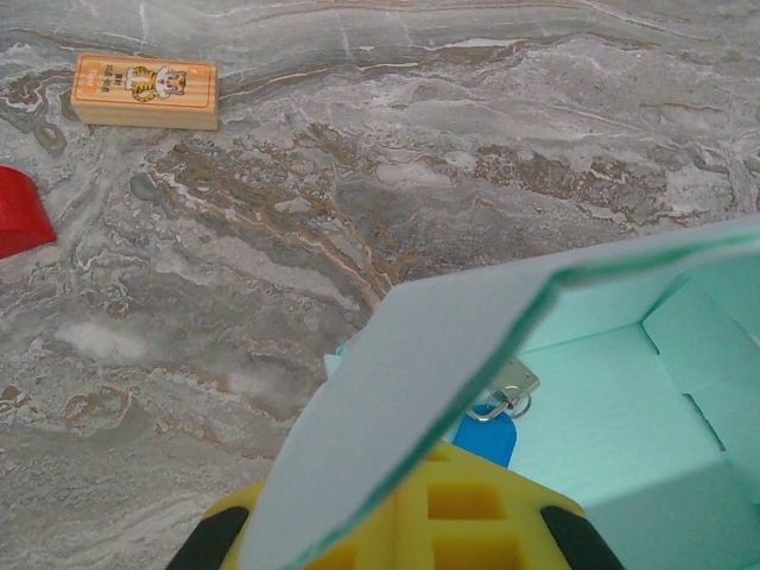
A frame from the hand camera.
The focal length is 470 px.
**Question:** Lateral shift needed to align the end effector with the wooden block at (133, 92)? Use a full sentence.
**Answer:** In the left-right direction, the wooden block at (133, 92) is displaced from the claw by 4.6 inches left.

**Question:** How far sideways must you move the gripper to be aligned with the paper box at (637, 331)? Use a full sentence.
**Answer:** Lining my fingers up with the paper box at (637, 331) takes a sideways move of 4.5 inches right.

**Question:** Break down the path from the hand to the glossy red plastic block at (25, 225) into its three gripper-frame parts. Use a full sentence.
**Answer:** Relative to the gripper's fingertips, the glossy red plastic block at (25, 225) is positioned 5.6 inches left, 0.6 inches up and 4.0 inches forward.

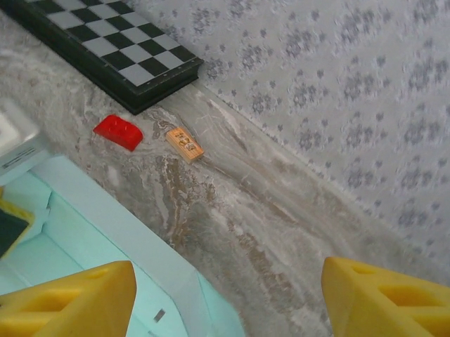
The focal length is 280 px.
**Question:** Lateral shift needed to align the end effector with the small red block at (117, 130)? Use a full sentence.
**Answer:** In the left-right direction, the small red block at (117, 130) is displaced from the claw by 6.1 inches left.

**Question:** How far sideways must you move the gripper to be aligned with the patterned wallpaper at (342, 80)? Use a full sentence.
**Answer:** Lining my fingers up with the patterned wallpaper at (342, 80) takes a sideways move of 7.3 inches right.

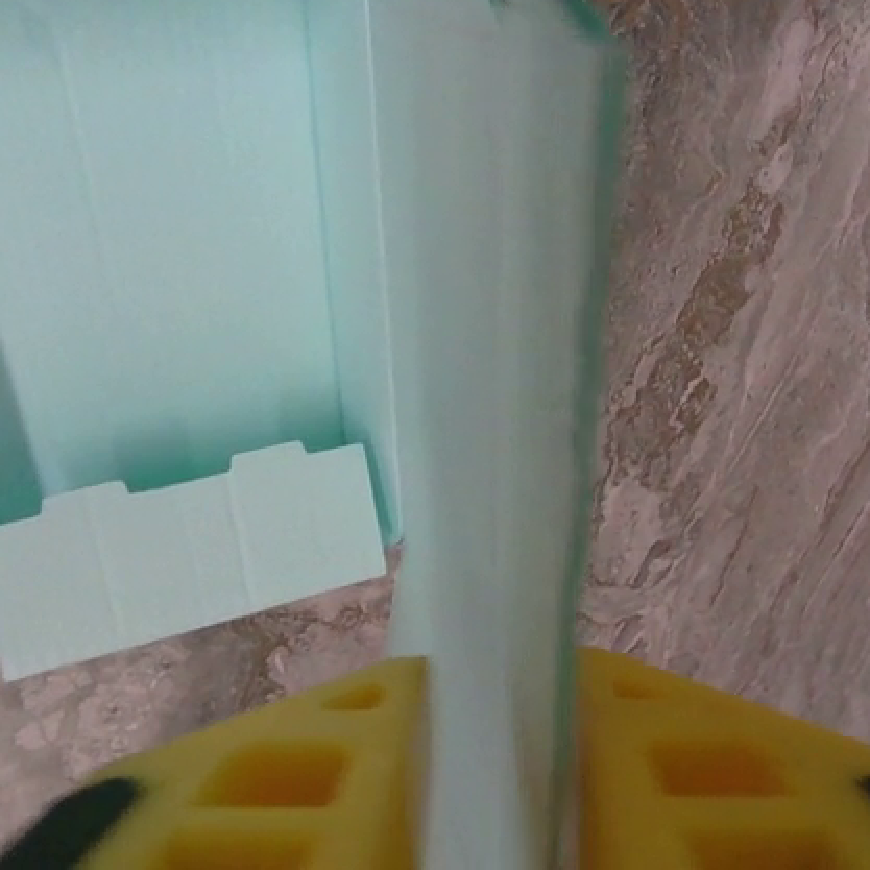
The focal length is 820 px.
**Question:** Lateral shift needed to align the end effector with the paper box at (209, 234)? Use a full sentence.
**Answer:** In the left-right direction, the paper box at (209, 234) is displaced from the claw by 2.8 inches left.

